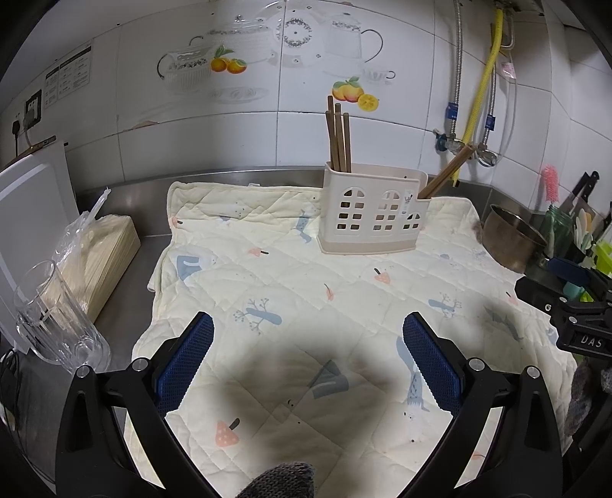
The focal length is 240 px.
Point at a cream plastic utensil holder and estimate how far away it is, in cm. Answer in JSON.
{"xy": [373, 211], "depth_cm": 36.1}
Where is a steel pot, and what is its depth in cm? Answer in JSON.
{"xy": [508, 237], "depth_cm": 36.6}
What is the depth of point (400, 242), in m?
0.409
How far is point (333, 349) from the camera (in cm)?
24.6
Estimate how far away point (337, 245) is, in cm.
39.2
